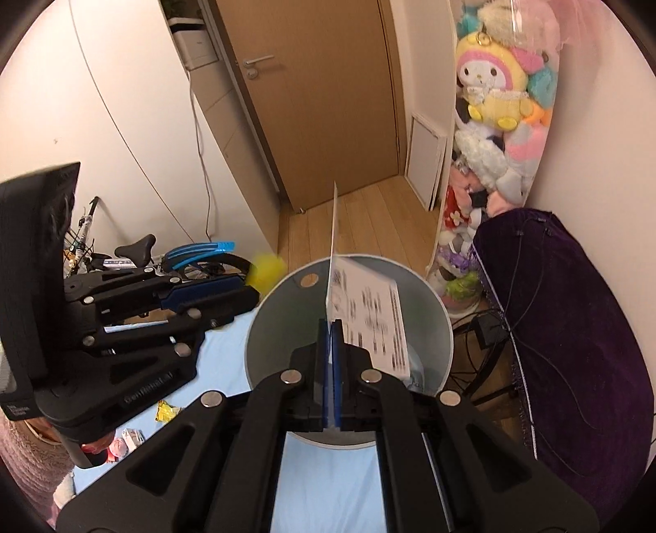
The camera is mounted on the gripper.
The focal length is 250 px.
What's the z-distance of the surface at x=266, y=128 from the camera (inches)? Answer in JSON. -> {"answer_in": 44.5}
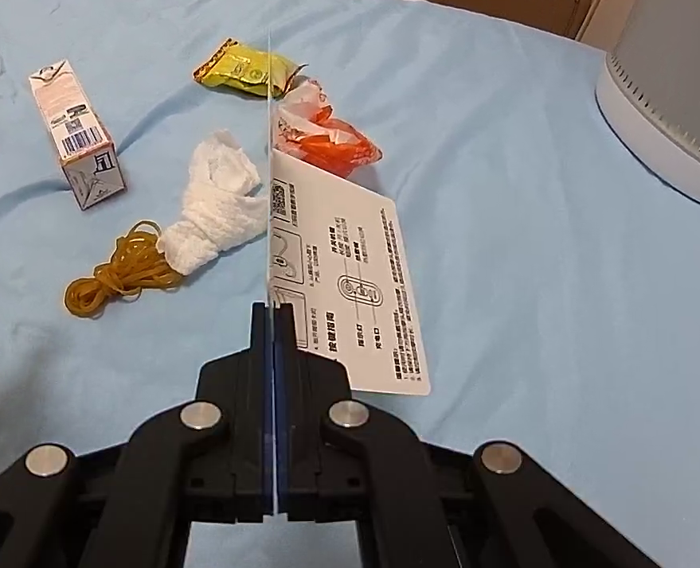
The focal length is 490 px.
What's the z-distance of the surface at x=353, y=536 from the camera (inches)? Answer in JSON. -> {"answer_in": 8.6}
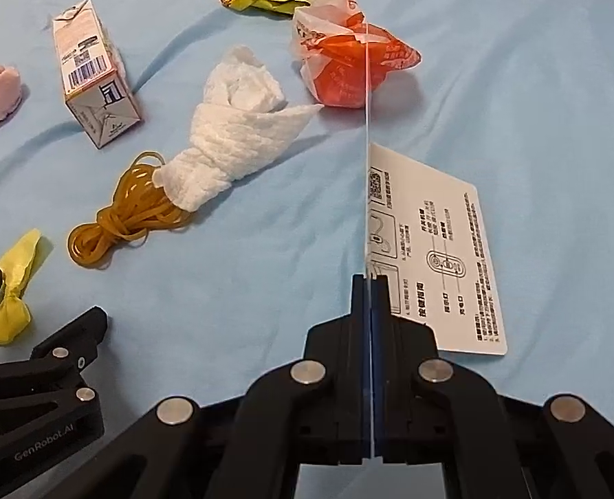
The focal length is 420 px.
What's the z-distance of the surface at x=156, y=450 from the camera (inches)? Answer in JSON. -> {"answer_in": 2.6}
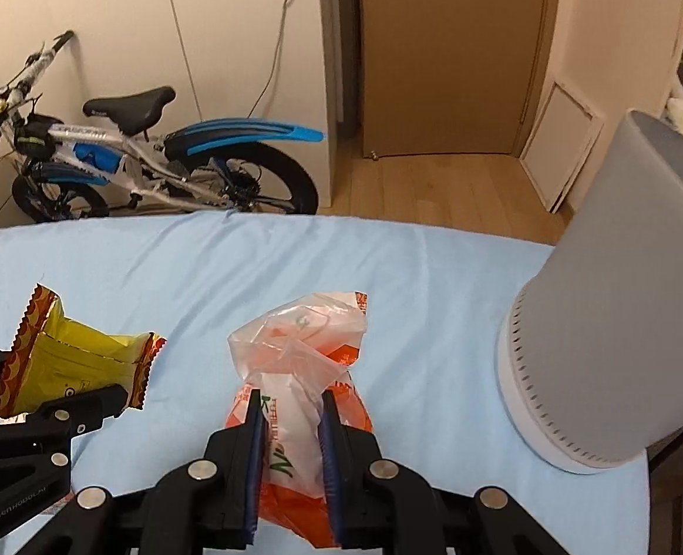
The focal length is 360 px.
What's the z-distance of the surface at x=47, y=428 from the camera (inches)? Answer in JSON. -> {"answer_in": 3.9}
